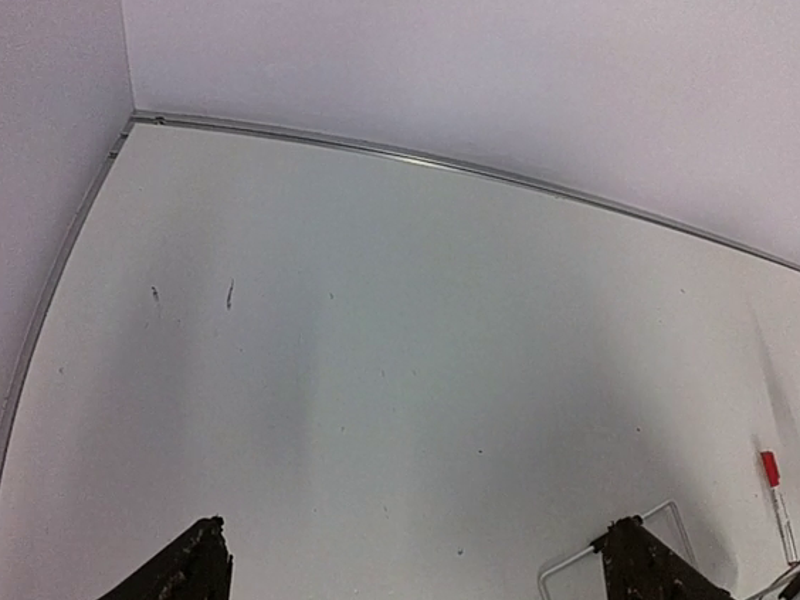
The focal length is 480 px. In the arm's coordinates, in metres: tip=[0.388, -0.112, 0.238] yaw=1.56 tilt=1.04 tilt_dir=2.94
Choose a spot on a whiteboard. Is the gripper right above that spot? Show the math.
Whiteboard: at (420, 373)
Spot straight below the gripper: (314, 562)
Gap right in the image: about 0.072 m
Gap up in the image: about 0.148 m
Image right, in the arm's axes = (cos(yaw), sin(yaw)) = (cos(1.56), sin(1.56)) = (0.011, 1.000)
Image up, in the arm's axes = (-sin(yaw), cos(yaw)) = (-1.000, 0.011)
Move = gap right * image right + gap up * image up = 0.072 * (0.011, 1.000) + 0.148 * (-1.000, 0.011) = (-0.147, 0.074) m
New position = tip + move = (0.388, -0.112) + (-0.147, 0.074) = (0.241, -0.038) m
Distance to move = sqrt((-0.147)^2 + 0.074^2) = 0.165 m
Lined up (within 0.02 m)? 0.165 >= 0.02, so no
